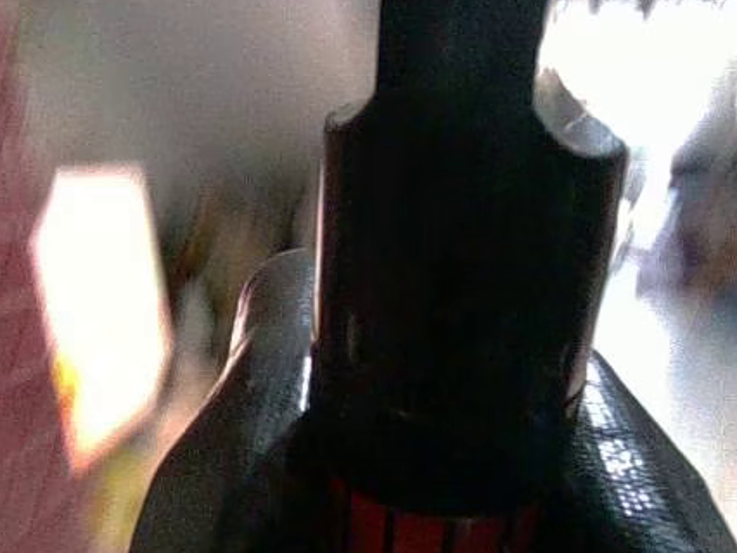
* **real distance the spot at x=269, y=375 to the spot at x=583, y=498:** 2.9 cm
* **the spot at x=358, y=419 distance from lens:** 5.8 cm
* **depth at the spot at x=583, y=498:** 5.7 cm
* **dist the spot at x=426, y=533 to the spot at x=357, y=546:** 0.7 cm
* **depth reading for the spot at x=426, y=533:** 5.9 cm
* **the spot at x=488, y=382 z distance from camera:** 5.5 cm
